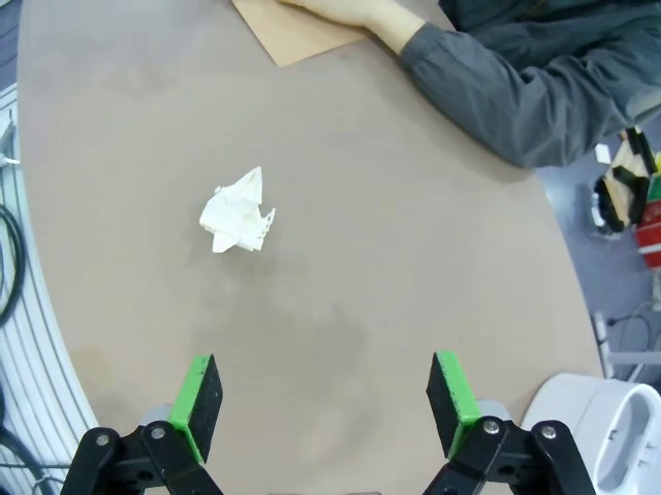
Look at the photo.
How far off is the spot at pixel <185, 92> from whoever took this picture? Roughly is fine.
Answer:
Around 36 centimeters.
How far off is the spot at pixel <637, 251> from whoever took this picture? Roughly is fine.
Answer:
Around 163 centimeters.
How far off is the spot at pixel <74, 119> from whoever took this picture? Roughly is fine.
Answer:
Around 34 centimeters.
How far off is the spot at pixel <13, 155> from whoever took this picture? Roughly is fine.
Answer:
Around 44 centimeters.
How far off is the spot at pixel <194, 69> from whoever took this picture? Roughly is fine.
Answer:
Around 37 centimeters.
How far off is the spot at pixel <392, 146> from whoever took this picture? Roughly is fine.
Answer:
Around 40 centimeters.
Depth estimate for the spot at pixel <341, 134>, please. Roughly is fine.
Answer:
39 centimeters, roughly.
